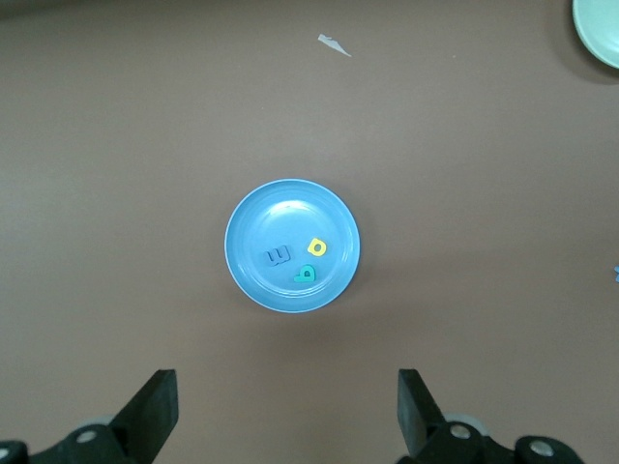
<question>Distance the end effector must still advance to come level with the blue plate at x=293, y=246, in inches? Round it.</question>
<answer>16 inches</answer>
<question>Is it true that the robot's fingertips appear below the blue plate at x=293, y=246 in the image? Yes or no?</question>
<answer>yes</answer>
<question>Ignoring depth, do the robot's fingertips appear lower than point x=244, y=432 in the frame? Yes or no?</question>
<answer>no</answer>
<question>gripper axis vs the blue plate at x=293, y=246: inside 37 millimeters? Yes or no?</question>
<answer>yes</answer>
